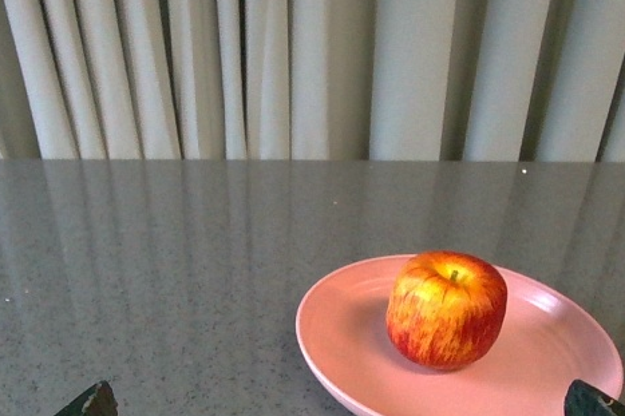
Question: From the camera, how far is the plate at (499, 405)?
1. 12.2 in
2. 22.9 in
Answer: 1

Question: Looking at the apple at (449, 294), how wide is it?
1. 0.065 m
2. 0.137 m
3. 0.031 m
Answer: 1

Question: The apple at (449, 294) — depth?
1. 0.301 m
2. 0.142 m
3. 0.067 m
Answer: 1

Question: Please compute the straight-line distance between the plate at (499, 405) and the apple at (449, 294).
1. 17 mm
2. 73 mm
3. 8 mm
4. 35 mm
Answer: 2

